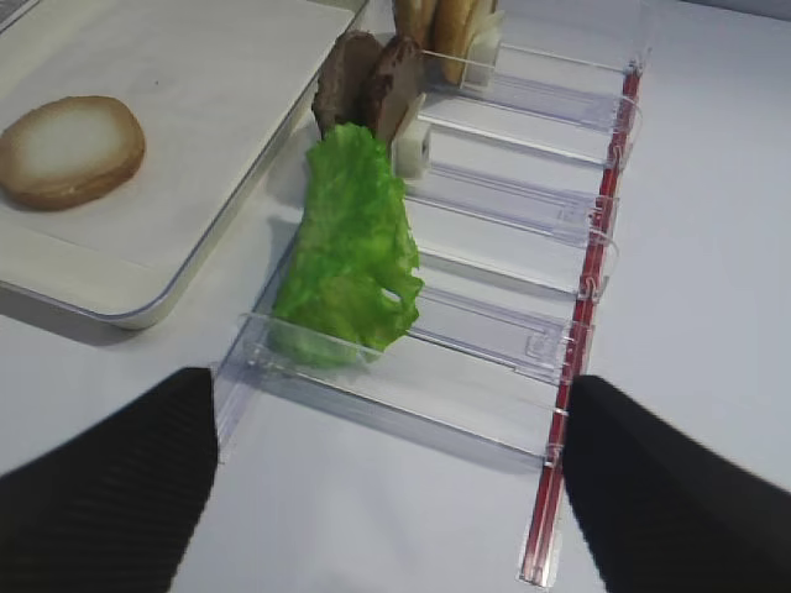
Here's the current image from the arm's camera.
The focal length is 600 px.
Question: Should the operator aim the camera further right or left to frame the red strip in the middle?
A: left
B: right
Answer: B

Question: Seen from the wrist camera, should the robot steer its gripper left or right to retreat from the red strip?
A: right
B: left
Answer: B

